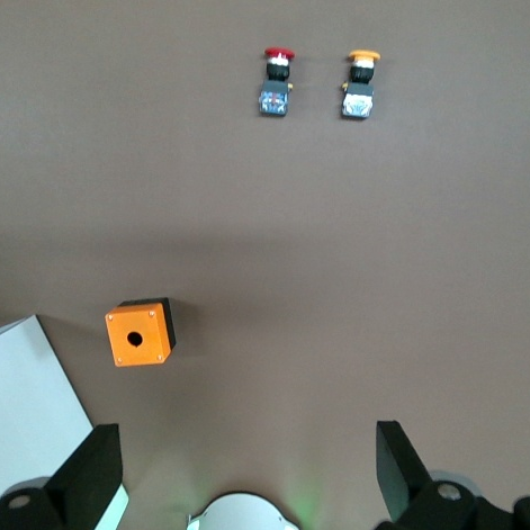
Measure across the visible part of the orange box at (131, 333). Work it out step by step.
Physical size ≈ 8.7 cm
Opposite edges: (109, 338), (172, 327)
Apparent size = √((172 − 109)² + (338 − 327)²) = 64 px
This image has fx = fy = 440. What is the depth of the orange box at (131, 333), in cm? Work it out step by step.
Distance = focal length × physical size / apparent size = 440 × 8.7 / 64 = 59.8 cm
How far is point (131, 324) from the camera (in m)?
0.595
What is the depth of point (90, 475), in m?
0.126
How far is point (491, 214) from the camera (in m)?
0.597
